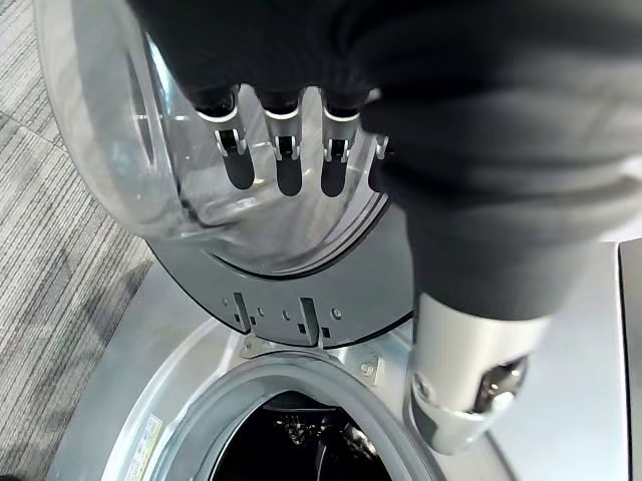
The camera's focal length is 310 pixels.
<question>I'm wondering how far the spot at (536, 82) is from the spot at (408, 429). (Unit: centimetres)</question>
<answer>~24.7 cm</answer>
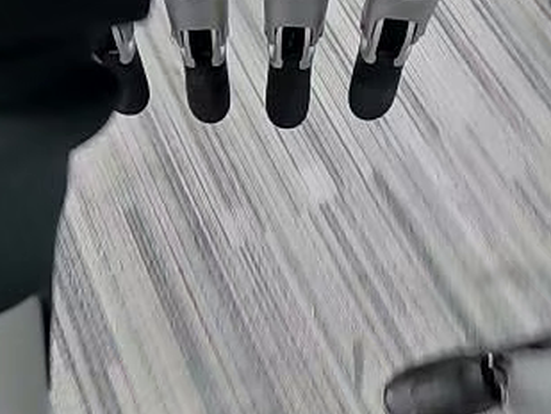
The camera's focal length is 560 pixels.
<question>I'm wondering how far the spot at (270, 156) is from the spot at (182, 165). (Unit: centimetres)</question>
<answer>~11.1 cm</answer>
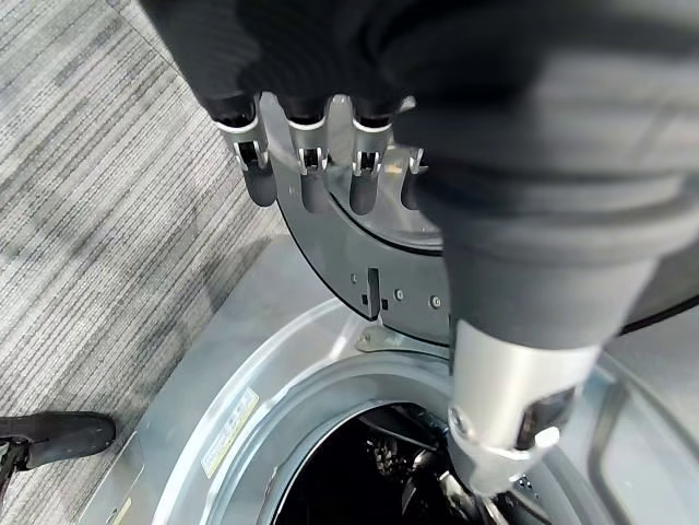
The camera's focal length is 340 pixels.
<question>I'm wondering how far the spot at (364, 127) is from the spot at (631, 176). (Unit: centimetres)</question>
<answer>~10.5 cm</answer>
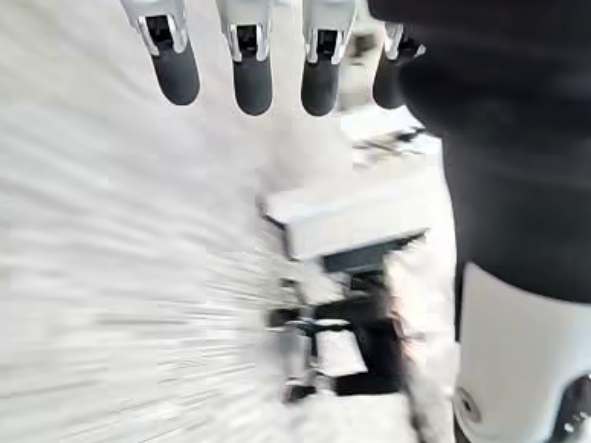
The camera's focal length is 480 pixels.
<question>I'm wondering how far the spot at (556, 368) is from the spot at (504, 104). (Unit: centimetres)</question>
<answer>~13.6 cm</answer>
